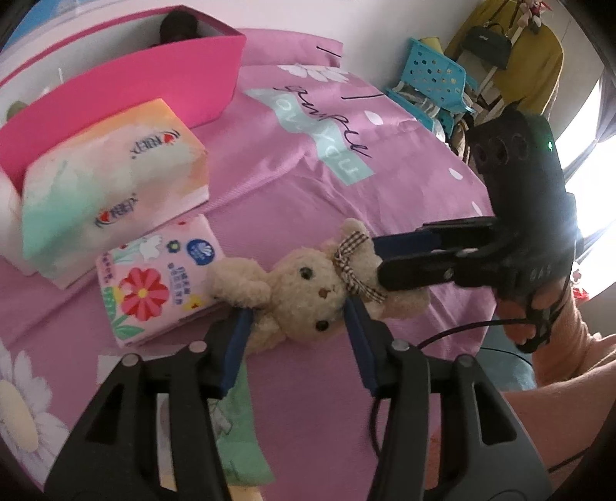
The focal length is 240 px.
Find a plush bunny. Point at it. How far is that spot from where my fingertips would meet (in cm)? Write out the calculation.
Where the fingertips would meet: at (298, 303), depth: about 13.1 cm
Plush bunny: at (298, 300), depth: about 11.0 cm
Forward = object depth - fingertip depth = 11.0 - 13.1 = -2.1 cm
Right of the fingertips: about 0.0 cm
Down from the fingertips: about -0.7 cm
Straight-line distance = sqrt(forward^2 + right^2 + down^2) = sqrt((-2.1)^2 + 0.0^2 + (-0.7)^2) = 2.2 cm
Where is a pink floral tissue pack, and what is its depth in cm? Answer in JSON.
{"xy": [150, 279], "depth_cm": 10.1}
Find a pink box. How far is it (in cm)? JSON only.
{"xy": [193, 75], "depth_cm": 14.1}
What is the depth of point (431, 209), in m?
0.24
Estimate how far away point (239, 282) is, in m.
0.10
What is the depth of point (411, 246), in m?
0.16
